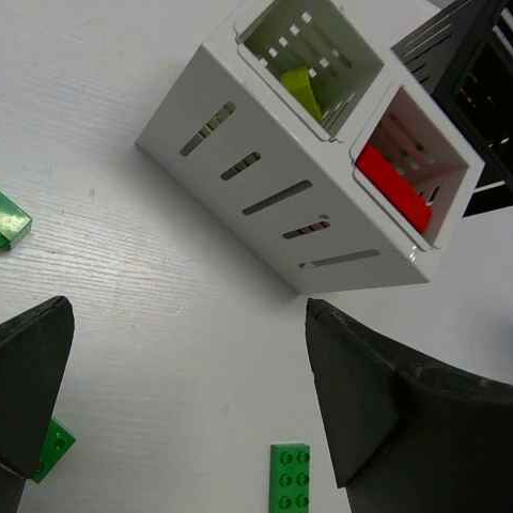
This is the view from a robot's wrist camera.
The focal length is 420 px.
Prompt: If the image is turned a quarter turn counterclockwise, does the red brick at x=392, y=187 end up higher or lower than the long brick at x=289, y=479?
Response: Higher.

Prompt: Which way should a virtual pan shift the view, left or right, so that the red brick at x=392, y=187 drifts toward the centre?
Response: Right.

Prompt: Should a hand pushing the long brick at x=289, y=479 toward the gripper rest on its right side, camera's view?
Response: Yes.

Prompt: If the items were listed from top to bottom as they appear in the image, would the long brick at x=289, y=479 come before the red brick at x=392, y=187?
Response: No.

